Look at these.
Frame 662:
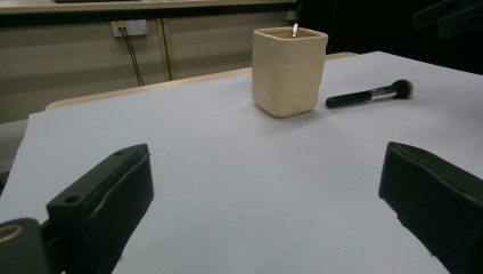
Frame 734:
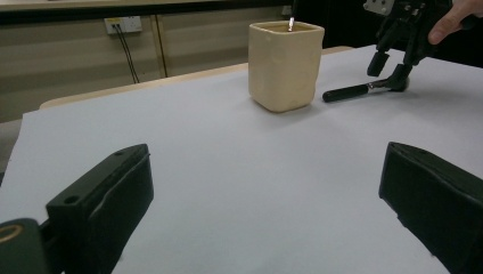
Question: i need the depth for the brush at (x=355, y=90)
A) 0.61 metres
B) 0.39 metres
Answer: B)

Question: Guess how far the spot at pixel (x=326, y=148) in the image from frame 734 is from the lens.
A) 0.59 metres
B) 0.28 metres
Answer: B)

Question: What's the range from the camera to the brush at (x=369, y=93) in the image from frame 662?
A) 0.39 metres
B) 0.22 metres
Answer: A)

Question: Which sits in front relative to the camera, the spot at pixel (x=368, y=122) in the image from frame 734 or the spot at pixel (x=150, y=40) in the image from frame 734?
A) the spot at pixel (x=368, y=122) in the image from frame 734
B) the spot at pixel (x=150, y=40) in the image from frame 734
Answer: A)

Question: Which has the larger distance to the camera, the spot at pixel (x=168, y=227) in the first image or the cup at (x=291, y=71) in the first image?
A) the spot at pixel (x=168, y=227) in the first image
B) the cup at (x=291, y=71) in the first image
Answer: B)

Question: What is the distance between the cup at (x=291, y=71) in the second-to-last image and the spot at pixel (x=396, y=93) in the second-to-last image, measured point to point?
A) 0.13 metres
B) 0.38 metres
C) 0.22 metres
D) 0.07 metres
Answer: C)

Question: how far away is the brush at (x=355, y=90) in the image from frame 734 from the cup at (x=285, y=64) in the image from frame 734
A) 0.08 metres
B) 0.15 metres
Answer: B)

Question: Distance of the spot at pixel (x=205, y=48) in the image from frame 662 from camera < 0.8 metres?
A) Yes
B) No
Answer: B)

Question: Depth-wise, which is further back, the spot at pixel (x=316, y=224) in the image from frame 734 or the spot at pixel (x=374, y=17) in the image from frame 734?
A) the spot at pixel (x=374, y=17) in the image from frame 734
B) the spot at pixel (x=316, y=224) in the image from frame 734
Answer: A)

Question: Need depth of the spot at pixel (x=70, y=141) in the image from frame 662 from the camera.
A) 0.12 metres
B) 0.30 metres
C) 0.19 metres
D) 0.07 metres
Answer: B)

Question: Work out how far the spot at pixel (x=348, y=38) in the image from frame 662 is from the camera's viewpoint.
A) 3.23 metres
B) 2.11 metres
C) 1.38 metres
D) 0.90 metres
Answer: C)

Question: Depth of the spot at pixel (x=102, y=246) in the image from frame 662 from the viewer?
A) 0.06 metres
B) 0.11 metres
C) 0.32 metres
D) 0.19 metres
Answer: A)

